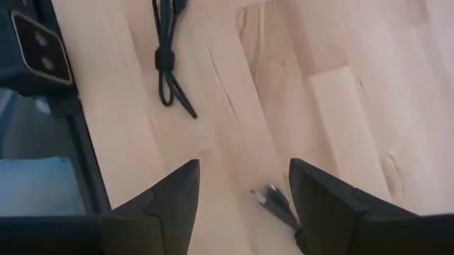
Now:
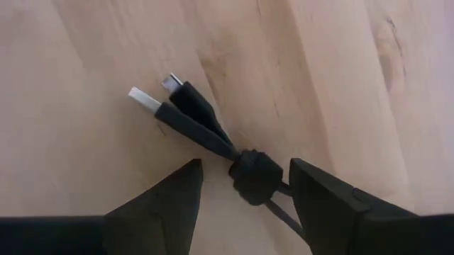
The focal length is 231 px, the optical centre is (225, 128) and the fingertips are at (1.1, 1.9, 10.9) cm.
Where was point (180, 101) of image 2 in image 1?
[274, 198]
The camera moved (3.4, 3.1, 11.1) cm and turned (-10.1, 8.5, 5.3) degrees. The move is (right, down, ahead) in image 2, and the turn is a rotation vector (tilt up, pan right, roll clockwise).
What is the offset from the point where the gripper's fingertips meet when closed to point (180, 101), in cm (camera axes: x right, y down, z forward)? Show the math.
Same point in image 1: (274, 198)
Lens distortion: small
With the camera's turn undone = (274, 198) rotated by (10.1, -8.5, -5.3) degrees = (242, 151)
Disparity in x = 242 - 180 = 62 px
Pixels from centre = 242 - 225 = 17 px
Depth = (focal length × move right - pixels from centre × move ahead) / disparity = (231 × 3.4 - 17 × 11.1) / 62 = (785.4 - 188.7) / 62 = 596.7 / 62 = 9.6 cm
Right of the camera = (x - centre x) × depth / focal length = (180 - 225) × 9.6 / 231 = -1.9 cm
Down from the camera = (y - centre y) × depth / focal length = (101 - 128) × 9.6 / 231 = -1.1 cm
Offset = (right, down, depth) - fingertips = (-1.9, -1.1, 9.6) - (1.1, 1.9, 10.9) = (-3.0, -3.0, -1.3) cm
If I closed now, would that point be between the fingertips? no
